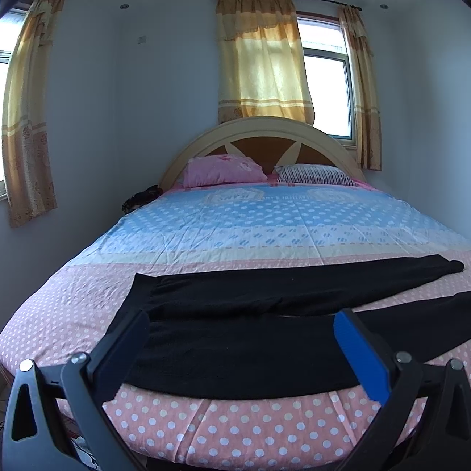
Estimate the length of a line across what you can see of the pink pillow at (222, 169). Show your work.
Real span ≈ 59.0 cm
Edge pixels: (182, 173), (261, 166)
Span in pixels = √((261 - 182)² + (173 - 166)²) = 79 px
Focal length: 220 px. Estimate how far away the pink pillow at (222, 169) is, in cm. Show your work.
Depth = focal length × real span / span in pixels = 220 × 59.0 / 79 = 164.3 cm
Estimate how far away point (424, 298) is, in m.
0.333
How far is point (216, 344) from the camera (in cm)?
31.0
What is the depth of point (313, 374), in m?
0.251
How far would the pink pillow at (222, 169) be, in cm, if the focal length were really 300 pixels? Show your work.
Depth = focal length × real span / span in pixels = 300 × 59.0 / 79 = 224.1 cm
